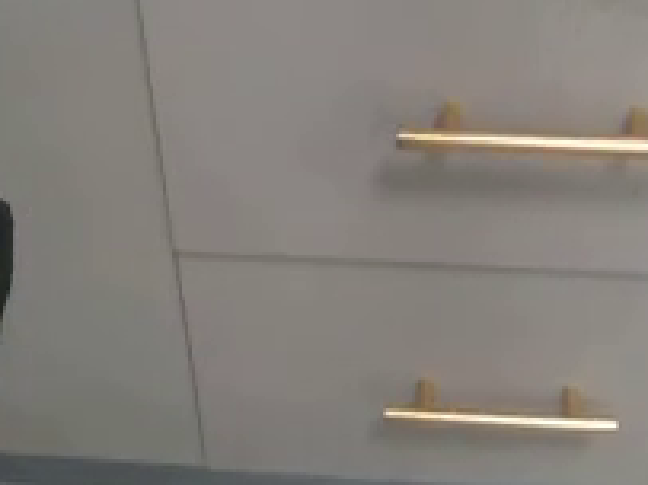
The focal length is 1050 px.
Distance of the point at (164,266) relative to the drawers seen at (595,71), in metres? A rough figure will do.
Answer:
I'd say 0.27 metres.
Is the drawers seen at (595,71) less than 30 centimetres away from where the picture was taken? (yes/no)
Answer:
no
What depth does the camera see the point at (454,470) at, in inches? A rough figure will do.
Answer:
The depth is 28 inches.
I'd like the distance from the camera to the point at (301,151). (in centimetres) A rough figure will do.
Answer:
54 centimetres.
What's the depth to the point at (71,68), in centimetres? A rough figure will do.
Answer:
It's about 52 centimetres away.
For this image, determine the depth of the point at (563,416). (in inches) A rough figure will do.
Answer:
Depth: 26 inches.
